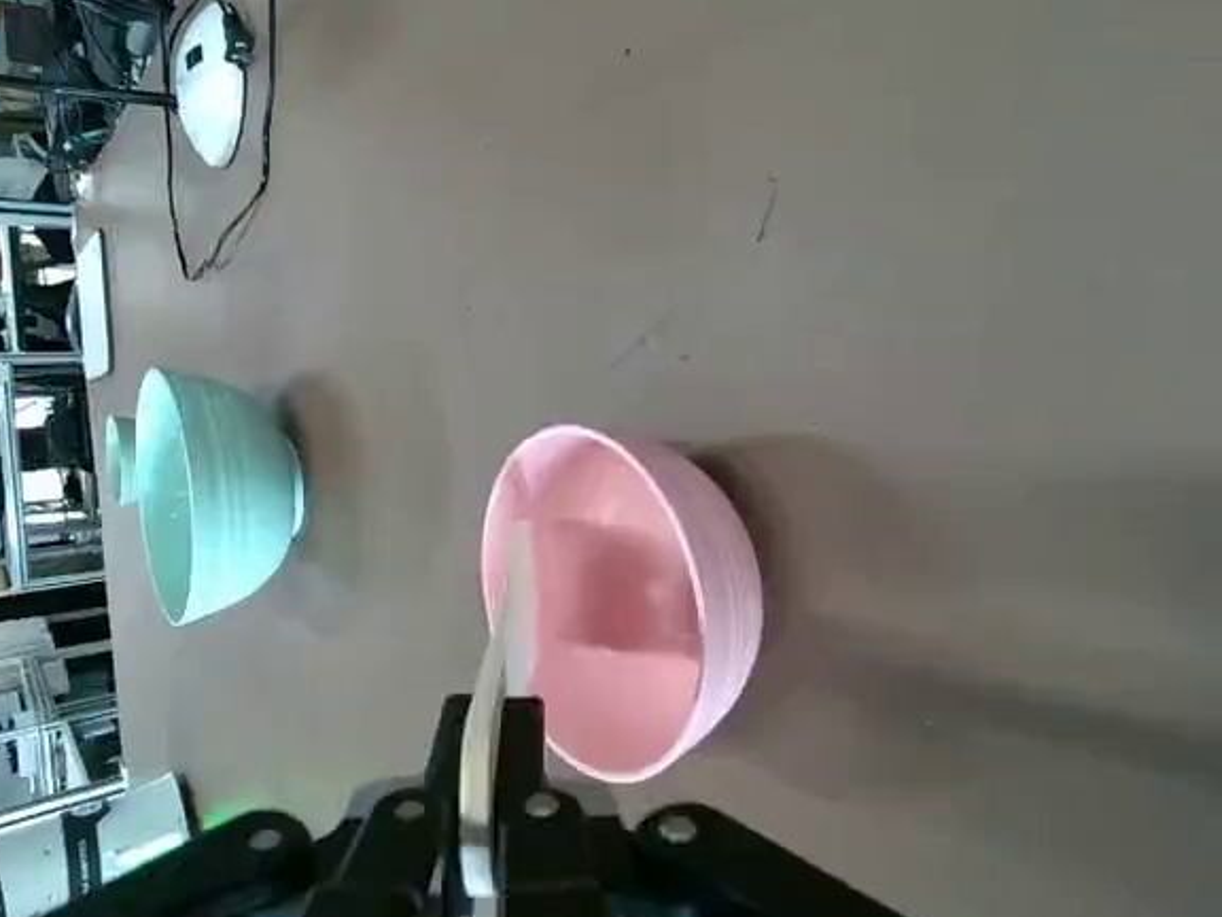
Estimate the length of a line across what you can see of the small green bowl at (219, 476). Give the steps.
Physical span ≈ 16.7 cm
Edges: (207, 380), (235, 603)
Span in the image = sqrt((235 - 207)^2 + (603 - 380)^2) = 225 px
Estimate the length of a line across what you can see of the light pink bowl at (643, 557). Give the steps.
Physical span ≈ 11.1 cm
Edges: (547, 430), (697, 742)
Span in the image = sqrt((697 - 547)^2 + (742 - 430)^2) = 346 px
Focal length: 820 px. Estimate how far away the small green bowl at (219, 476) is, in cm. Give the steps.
Depth = focal length * physical span / span in the image = 820 * 16.7 / 225 = 60.9 cm
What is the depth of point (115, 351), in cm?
133.6
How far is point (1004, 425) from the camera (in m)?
0.215
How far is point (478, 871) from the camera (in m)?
0.117
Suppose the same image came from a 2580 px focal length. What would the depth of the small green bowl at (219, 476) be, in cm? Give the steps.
Depth = focal length * physical span / span in the image = 2580 * 16.7 / 225 = 191.5 cm
